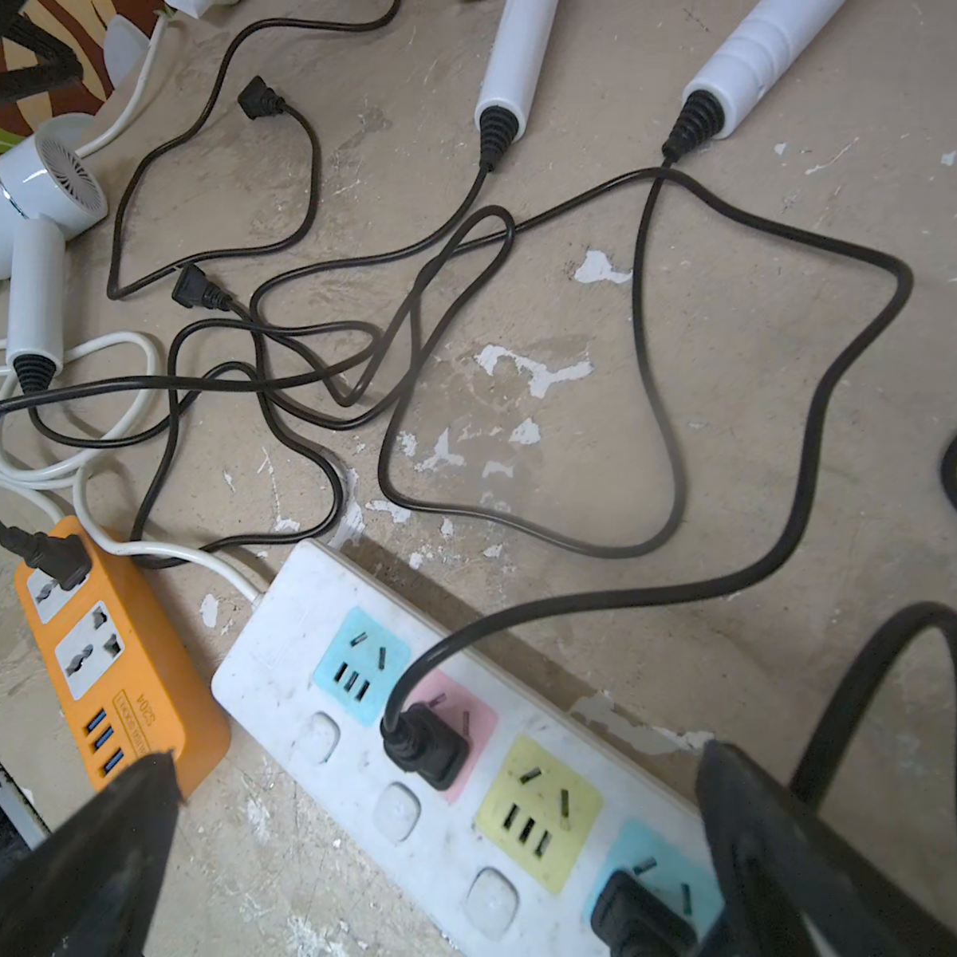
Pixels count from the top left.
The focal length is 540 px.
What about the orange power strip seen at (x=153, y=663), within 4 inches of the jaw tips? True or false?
False.
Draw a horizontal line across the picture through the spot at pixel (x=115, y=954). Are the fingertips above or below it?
Above.
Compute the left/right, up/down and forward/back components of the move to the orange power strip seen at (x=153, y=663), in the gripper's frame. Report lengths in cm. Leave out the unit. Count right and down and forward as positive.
-13.6, 10.1, 12.8
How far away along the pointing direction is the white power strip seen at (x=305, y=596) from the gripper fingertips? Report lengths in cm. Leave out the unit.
13.2
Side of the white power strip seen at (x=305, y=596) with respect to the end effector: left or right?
left
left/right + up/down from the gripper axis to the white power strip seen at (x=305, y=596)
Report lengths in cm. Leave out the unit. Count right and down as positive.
-6.0, 6.5
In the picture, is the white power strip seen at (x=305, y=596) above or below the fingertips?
Above.
